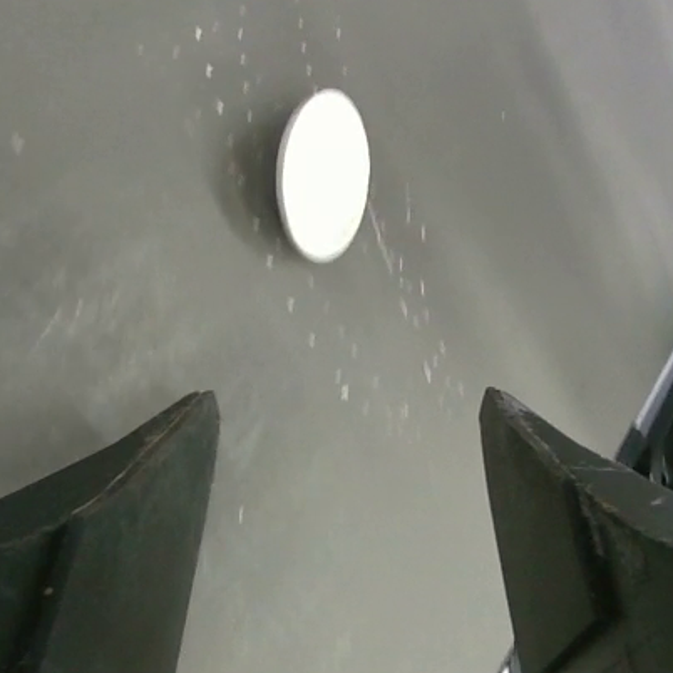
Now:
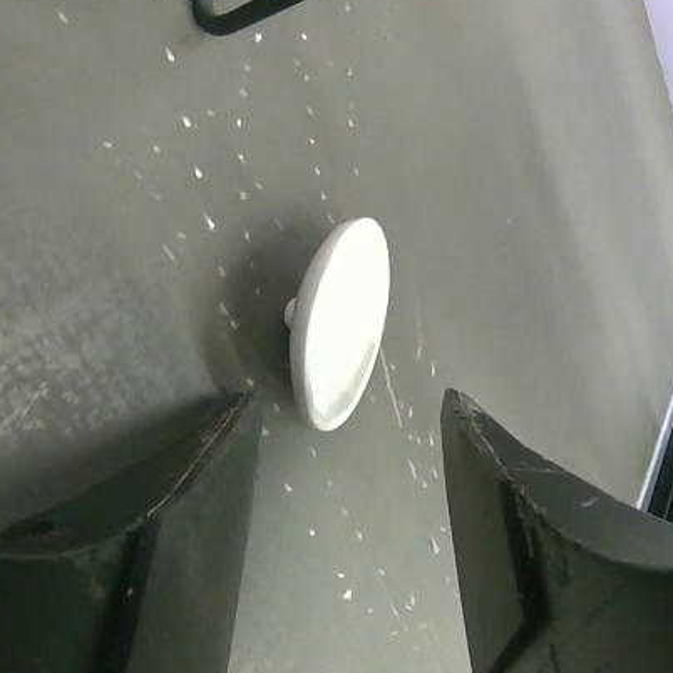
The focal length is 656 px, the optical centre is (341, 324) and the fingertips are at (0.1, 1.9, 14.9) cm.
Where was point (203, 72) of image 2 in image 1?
out of view
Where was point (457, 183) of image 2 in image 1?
[447, 84]
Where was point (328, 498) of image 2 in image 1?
[325, 315]
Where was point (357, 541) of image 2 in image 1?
[353, 354]
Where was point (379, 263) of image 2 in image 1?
[354, 135]
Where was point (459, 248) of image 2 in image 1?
[448, 138]
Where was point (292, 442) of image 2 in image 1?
[291, 271]
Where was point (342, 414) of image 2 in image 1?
[334, 251]
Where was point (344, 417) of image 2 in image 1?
[336, 254]
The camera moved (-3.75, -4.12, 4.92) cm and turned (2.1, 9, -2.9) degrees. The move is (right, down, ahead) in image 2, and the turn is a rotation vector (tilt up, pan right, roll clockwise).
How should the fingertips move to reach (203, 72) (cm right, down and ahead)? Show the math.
Match in image 1: out of view, so can't triangulate
Depth by eye: about 15.7 cm
Right of the camera = (x - centre x) * depth / focal length = (203 - 341) * 15.7 / 656 = -3.3 cm
Down from the camera = (y - centre y) * depth / focal length = (72 - 324) * 15.7 / 656 = -6.0 cm
Offset = (right, down, depth) - fingertips = (-3.3, -6.0, 15.7) - (0.1, 1.9, 14.9) = (-3.4, -7.9, 0.8) cm
Would closing now pinch that exact spot? no
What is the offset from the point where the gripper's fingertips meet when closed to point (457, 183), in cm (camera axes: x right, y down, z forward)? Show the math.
Match in image 1: (447, 84)
Lens distortion: small
Corrected for the turn = (447, 84) rotated by (-2.1, -9, 2.9) degrees = (353, 117)
Parallax in x = 353 - 457 = -104 px
Pixels from centre = 353 - 341 = 12 px
Depth = (focal length * move right - pixels from centre * move ahead) / parallax = (656 * (-3.75) - 12 * 4.92) / (-104) = (-2460 - 59.04) / (-104) = -2519.04 / (-104) = 24.2 cm
Right of the camera = (x - centre x) * depth / focal length = (457 - 341) * 24.2 / 656 = 4.3 cm
Down from the camera = (y - centre y) * depth / focal length = (183 - 324) * 24.2 / 656 = -5.2 cm
Offset = (right, down, depth) - fingertips = (4.3, -5.2, 24.2) - (0.1, 1.9, 14.9) = (4.2, -7.1, 9.3) cm
Would closing now pinch that exact spot? no
